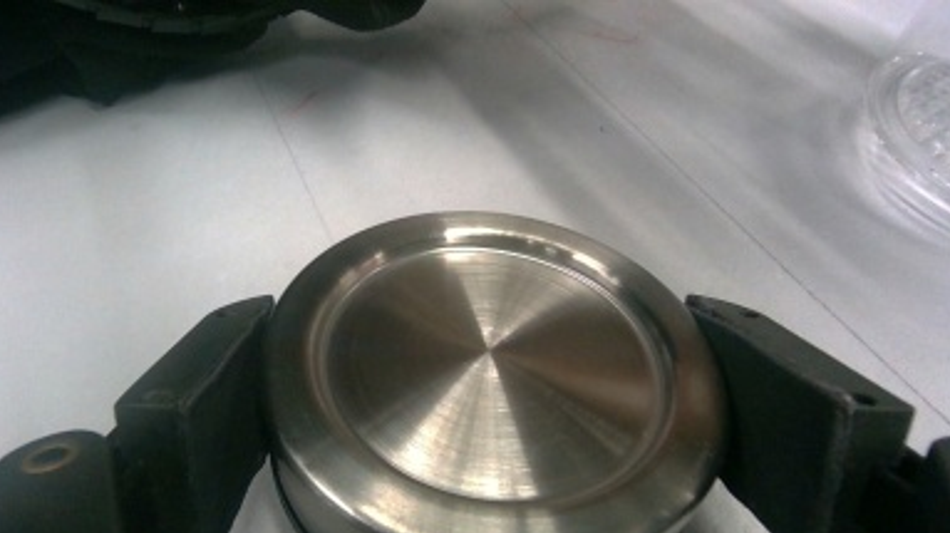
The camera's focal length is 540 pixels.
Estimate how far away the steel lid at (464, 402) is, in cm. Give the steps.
Actual size ≈ 6.2 cm
Edges: (271, 402), (720, 402)
Size in pixels = 720 − 271 = 449 px
Distance = focal length × actual size ÷ size in pixels = 540 × 6.2 ÷ 449 = 7.5 cm
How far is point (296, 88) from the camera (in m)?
0.172
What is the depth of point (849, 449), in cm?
6.1
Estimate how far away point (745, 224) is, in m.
0.133
